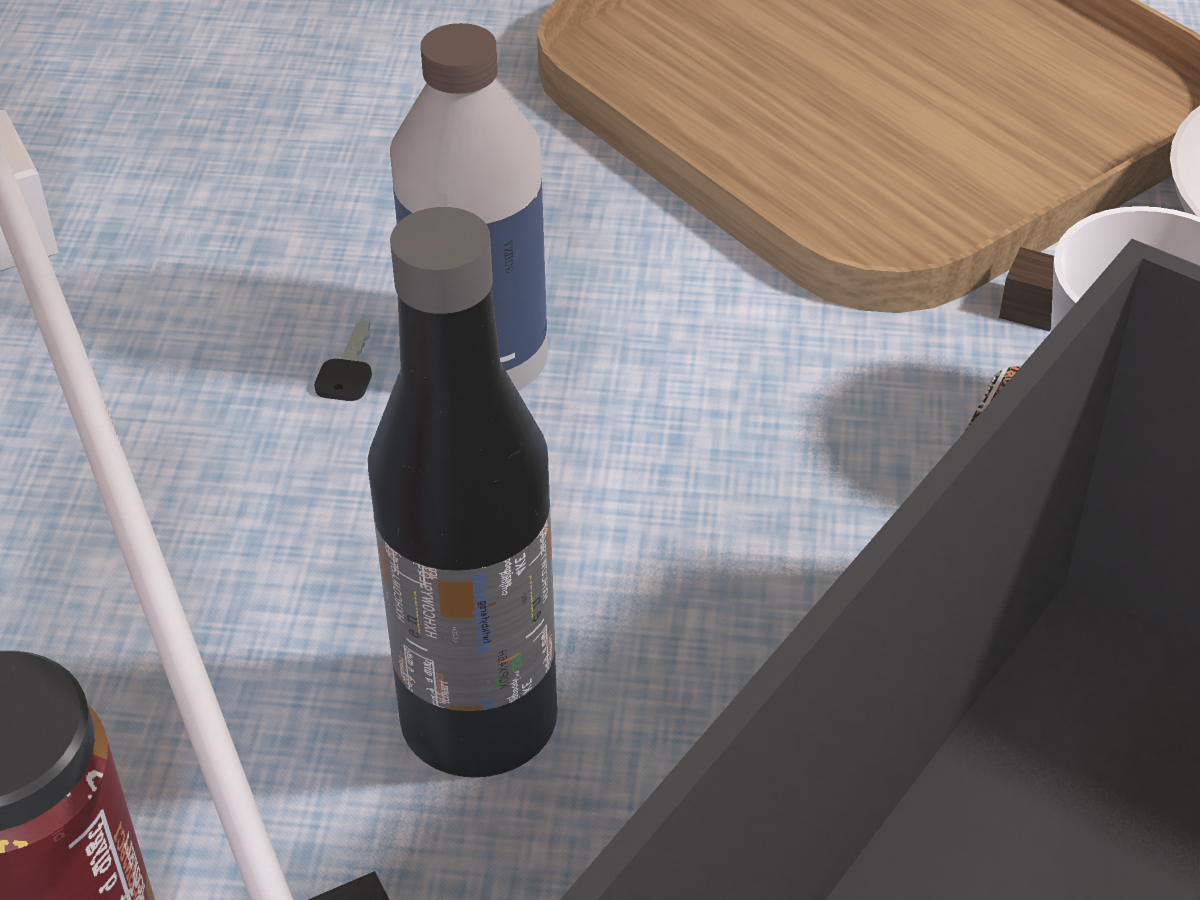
the block at pixel (1029, 290) observed depth ... 907 millimetres
depth reading for the key at pixel (346, 370) ... 898 millimetres
depth at the bottle at pixel (462, 515) ... 646 millimetres
distance from camera to point (929, 334) ... 917 millimetres
point (71, 685) z-depth ... 605 millimetres
point (439, 520)-point (1149, 587) closer to camera ... Point (439, 520)
distance from camera to point (380, 633) ... 794 millimetres
point (1104, 665) depth estimate ... 774 millimetres
